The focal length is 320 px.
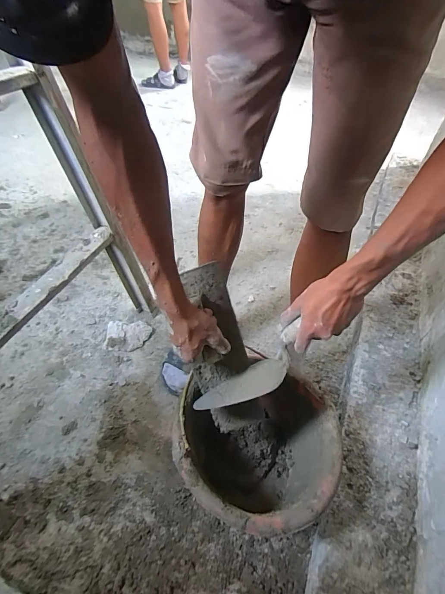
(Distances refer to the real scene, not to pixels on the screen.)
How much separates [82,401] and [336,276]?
65.8cm

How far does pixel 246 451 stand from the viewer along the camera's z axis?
646 millimetres

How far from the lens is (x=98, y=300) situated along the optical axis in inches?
39.53

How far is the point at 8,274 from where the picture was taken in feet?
3.47

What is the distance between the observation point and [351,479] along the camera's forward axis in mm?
601

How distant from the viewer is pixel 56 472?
2.182ft

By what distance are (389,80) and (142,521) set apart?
2.672 ft

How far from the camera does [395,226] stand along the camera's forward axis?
368 mm

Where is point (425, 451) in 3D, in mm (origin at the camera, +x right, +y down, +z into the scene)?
(383, 292, 612)

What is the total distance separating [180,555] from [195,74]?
32.15 inches

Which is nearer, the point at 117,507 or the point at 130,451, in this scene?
the point at 117,507

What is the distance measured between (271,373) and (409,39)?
46.7 cm

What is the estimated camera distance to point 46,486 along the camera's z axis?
0.64 m

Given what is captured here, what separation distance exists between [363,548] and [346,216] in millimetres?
538

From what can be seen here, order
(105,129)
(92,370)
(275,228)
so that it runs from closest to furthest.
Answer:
(105,129), (92,370), (275,228)

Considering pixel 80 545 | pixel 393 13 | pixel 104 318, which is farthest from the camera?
pixel 104 318

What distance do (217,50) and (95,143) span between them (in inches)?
10.32

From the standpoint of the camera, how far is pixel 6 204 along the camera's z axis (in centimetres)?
134.4

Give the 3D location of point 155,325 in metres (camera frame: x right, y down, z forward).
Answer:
(-0.197, 0.084, 0.947)

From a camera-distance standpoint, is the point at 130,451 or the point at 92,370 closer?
the point at 130,451

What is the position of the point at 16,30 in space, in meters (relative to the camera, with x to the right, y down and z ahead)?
(-0.156, -0.202, 0.246)

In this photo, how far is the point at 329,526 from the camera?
55.7cm

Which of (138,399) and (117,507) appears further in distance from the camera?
(138,399)
